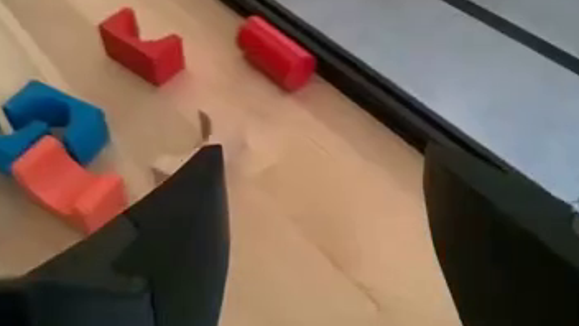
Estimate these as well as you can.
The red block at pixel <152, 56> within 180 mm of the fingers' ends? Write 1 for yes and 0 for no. 0
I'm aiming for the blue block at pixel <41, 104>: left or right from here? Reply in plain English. Left for the blue block at pixel <41, 104>.
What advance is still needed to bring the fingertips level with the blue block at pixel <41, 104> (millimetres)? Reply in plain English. Roughly 230 mm ahead of the tips.
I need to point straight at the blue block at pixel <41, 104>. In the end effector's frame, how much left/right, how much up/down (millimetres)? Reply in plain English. The gripper should go 167 mm left and 77 mm down.
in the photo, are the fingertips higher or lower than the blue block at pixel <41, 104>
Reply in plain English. The fingertips are lower in the photo.
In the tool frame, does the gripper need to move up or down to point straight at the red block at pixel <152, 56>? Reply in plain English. In the gripper frame, the vertical direction toward the red block at pixel <152, 56> is down.
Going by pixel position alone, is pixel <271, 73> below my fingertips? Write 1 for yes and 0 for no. 0.
